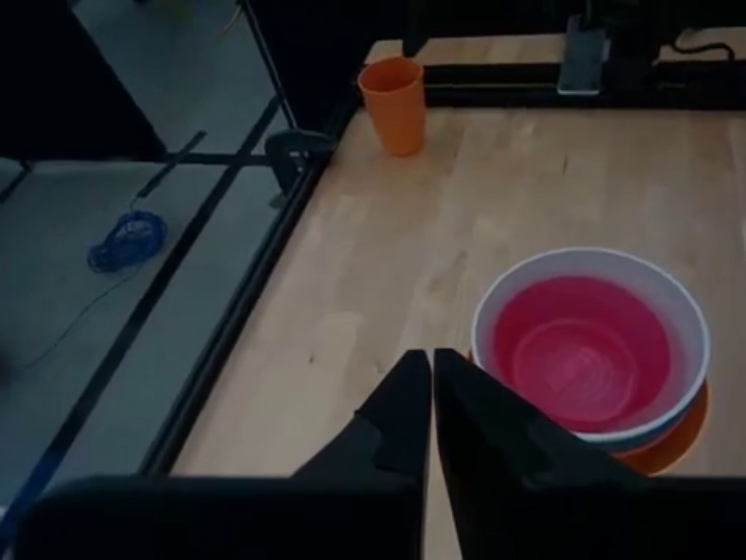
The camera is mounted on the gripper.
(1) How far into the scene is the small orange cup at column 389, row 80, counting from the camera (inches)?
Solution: 25.0 inches
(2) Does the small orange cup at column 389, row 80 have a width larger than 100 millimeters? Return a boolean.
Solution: False
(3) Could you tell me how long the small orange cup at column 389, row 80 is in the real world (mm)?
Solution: 118 millimeters
